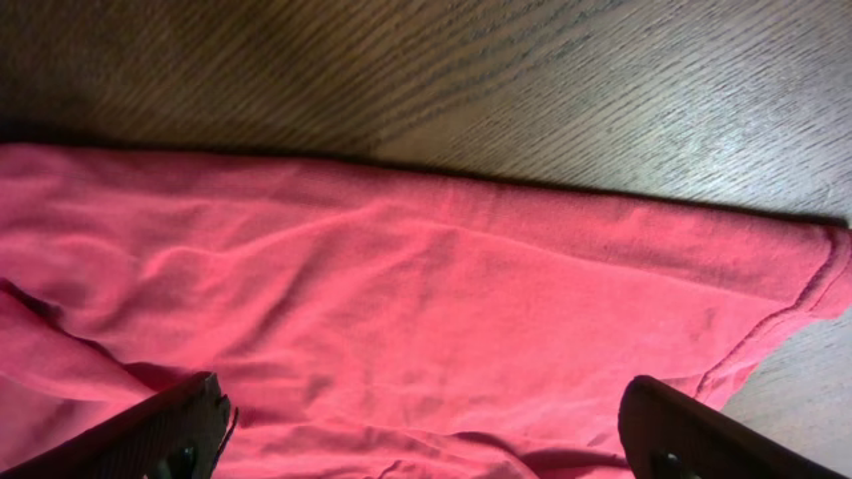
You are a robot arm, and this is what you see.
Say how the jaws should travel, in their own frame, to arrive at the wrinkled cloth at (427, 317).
Right by 0.1 inches, then down by 1.7 inches, then forward by 3.6 inches
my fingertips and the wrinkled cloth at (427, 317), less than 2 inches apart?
No
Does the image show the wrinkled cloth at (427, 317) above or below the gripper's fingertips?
Above
